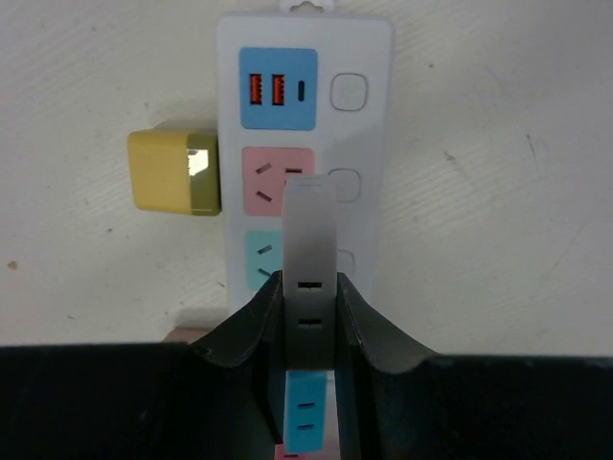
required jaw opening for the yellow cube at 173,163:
1.7 in.
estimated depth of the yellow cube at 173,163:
6.9 in.
